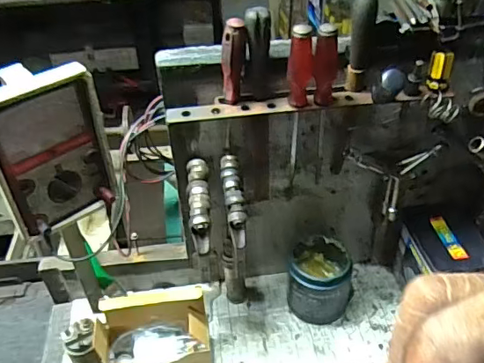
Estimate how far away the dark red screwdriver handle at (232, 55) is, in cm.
53.0
